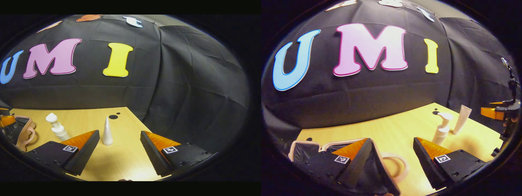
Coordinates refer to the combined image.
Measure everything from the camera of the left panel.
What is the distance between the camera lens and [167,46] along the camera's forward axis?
0.63 m

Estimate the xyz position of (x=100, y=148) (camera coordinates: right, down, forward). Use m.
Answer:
(-0.101, 0.210, 0.251)

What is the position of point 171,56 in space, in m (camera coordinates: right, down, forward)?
(0.377, -0.422, 0.635)

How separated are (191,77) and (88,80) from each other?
737 mm

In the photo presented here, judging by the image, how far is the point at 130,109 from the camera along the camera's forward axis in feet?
2.31

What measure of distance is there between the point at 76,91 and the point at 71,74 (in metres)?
0.12

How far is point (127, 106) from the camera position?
26.46 inches

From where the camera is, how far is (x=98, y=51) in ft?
1.32

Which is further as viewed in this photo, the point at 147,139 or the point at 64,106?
the point at 64,106

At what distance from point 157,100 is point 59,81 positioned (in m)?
0.75

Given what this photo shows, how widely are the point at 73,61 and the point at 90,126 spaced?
0.39 metres

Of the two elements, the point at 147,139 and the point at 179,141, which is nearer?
the point at 147,139

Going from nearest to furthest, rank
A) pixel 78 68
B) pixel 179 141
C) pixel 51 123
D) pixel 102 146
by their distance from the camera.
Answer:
pixel 51 123
pixel 102 146
pixel 78 68
pixel 179 141

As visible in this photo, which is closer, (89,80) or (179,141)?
(89,80)

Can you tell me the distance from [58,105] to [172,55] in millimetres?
987

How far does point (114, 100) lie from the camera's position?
1.949 feet

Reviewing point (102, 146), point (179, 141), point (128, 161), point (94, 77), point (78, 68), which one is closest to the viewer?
point (128, 161)

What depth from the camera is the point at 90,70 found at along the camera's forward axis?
42.5 centimetres

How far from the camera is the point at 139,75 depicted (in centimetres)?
61.4

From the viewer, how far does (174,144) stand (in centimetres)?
9.2

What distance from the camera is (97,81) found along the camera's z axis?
472 millimetres

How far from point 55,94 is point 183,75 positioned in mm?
916

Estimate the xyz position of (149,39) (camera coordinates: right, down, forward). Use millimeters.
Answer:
(174, -546, 550)
